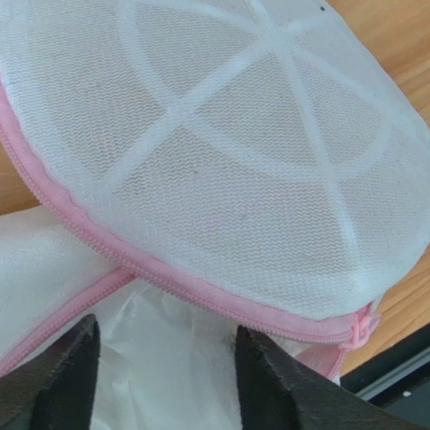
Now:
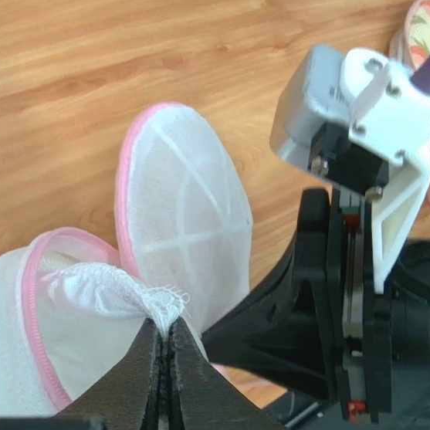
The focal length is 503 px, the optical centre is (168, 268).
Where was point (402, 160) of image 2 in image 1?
moved
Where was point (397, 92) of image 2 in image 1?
moved
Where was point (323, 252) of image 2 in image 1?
moved
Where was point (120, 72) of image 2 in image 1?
out of view
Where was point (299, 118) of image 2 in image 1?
moved
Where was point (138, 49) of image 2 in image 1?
out of view
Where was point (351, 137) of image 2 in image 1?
out of view
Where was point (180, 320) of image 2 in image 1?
moved
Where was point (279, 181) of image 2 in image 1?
[403, 16]
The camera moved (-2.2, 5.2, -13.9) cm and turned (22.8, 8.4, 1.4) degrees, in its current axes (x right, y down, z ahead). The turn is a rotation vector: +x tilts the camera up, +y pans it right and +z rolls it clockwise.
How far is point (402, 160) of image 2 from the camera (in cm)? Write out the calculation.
Same point in image 1: it moved, so can't triangulate
Depth: about 14.4 cm
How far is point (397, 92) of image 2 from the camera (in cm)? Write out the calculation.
Same point in image 1: it moved, so can't triangulate
Depth: about 13.4 cm
